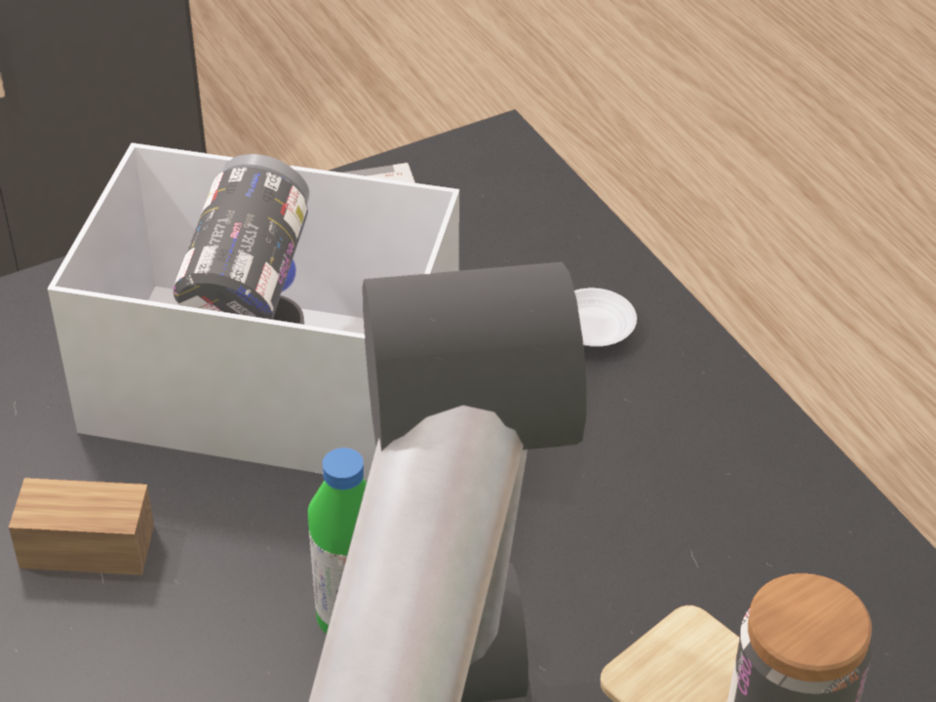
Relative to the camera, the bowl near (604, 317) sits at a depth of 5.6ft.
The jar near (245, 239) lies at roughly 4.9ft from the camera.
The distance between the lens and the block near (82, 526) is 4.8ft.
